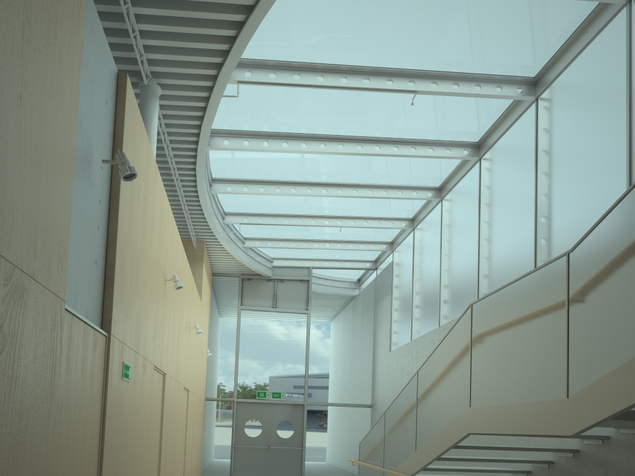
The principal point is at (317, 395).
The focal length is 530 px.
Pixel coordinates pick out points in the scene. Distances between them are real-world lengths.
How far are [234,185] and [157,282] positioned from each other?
4787 mm

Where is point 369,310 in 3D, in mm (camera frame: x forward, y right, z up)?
(15408, 1514, 2481)

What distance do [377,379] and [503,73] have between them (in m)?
8.72

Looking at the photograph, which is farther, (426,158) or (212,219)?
(212,219)

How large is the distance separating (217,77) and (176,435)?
4955 mm

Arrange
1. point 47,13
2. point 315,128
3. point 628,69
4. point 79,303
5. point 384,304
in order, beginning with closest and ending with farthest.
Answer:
point 47,13, point 79,303, point 628,69, point 315,128, point 384,304

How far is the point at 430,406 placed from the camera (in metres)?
6.10

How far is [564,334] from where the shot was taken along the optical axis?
11.8ft

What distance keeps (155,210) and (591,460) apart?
5.34 meters

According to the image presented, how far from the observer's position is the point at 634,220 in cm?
298

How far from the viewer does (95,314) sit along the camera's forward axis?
380 centimetres

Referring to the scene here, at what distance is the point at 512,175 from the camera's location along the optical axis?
25.1 feet

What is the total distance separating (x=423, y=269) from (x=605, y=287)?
8.41 m

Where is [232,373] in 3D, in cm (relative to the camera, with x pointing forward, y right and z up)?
(1474, -237, 62)

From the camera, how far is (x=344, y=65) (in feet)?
21.7

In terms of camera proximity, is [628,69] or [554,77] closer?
[628,69]

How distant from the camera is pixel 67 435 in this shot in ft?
10.4

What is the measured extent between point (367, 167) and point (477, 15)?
3.72 m

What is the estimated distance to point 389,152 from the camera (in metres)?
8.54

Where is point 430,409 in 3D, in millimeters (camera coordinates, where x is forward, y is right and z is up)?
(6090, 1301, -166)

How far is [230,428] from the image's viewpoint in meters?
14.6

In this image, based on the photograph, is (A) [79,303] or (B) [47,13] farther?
(A) [79,303]

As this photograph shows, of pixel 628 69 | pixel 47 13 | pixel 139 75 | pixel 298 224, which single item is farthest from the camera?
pixel 298 224
